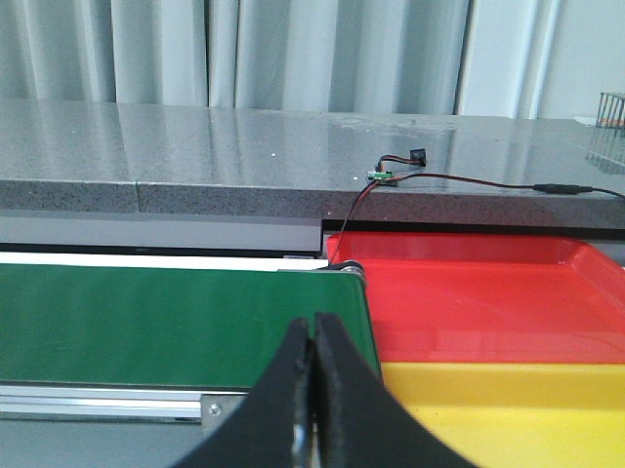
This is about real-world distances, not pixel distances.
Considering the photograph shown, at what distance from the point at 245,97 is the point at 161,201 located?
2.329 feet

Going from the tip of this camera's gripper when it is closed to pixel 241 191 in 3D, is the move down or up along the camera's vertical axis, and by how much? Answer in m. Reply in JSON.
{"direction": "up", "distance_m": 0.069}

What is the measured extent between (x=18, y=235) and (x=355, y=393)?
641 millimetres

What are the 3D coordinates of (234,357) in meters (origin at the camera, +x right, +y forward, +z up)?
(-0.049, 0.314, -0.088)

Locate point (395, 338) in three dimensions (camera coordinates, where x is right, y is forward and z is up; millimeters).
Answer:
(79, 448, -108)

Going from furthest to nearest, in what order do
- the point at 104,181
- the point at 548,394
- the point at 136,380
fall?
the point at 104,181 → the point at 548,394 → the point at 136,380

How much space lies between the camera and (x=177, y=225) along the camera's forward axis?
596mm

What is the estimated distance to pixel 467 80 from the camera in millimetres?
1167

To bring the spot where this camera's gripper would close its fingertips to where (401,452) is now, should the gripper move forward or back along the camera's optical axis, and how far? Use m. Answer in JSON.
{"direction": "back", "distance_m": 0.054}

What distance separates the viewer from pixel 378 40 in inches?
46.34

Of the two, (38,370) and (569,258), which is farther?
(569,258)

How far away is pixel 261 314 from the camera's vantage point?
1.189 feet

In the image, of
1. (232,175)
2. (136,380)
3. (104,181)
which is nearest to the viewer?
(136,380)

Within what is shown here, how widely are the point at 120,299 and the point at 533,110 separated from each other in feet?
3.58

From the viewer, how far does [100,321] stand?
0.35m

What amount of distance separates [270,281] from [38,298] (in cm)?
17.9

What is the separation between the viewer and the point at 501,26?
44.04 inches

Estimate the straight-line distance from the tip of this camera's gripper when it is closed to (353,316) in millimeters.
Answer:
251

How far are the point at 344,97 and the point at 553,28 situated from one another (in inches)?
19.67

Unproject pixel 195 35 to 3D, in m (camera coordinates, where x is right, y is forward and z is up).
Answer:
(-0.274, 1.163, 0.450)

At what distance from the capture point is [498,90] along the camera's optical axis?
1167 millimetres

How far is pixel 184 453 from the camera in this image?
30.5cm

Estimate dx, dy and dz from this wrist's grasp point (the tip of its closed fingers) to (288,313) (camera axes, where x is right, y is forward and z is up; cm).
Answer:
(-1.9, 24.9, -3.7)

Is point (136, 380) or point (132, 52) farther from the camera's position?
point (132, 52)

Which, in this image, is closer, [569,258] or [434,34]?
[569,258]

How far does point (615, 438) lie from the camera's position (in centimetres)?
34.4

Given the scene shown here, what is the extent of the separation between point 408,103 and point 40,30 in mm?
917
